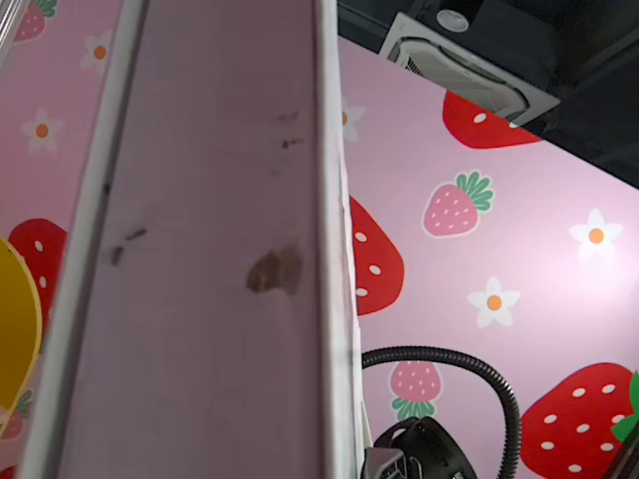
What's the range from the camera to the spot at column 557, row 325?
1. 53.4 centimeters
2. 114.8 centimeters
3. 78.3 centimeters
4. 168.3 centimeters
3.
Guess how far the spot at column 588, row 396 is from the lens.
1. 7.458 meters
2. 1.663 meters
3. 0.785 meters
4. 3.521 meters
3.
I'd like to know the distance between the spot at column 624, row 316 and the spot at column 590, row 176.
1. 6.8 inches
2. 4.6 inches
1.
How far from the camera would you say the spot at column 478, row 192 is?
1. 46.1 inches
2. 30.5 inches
2.
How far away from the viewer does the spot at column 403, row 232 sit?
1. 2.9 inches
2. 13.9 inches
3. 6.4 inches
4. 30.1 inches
4.
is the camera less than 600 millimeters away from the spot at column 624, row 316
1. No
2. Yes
1.
